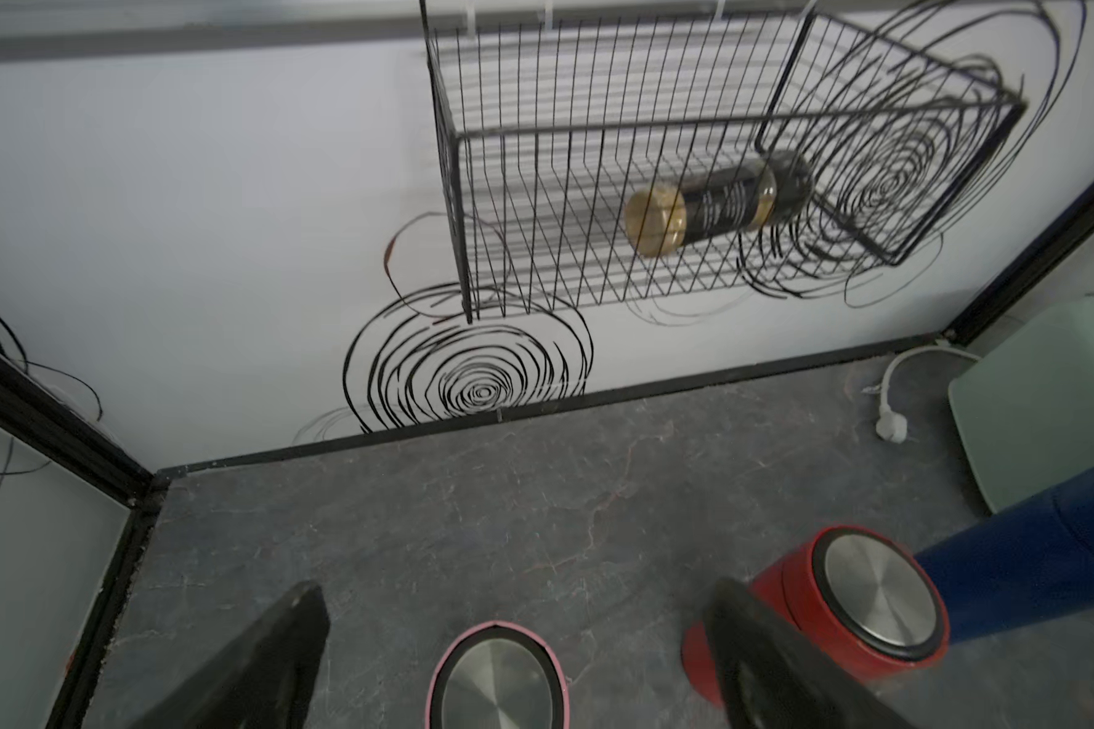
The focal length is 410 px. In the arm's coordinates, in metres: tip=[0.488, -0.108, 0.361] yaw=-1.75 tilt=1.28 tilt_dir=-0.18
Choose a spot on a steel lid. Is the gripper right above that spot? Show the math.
Steel lid: at (877, 592)
Going straight down, the gripper lands at: (511, 707)
Error right in the image ≈ 0.184 m
Error up in the image ≈ 0.043 m
Image right, in the arm's axes = (cos(yaw), sin(yaw)) = (cos(-1.75), sin(-1.75)) = (-0.178, -0.984)
Image up, in the arm's axes = (-sin(yaw), cos(yaw)) = (0.984, -0.178)
Move = error right × image right + error up × image up = 0.184 × (-0.178, -0.984) + 0.043 × (0.984, -0.178) = (0.010, -0.189) m
Goal = tip + move = (0.488, -0.108) + (0.010, -0.189) = (0.498, -0.297) m
Distance to move = √(0.010² + (-0.189)²) = 0.189 m
Lined up (within 0.02 m)? 0.189 ≥ 0.02, so no
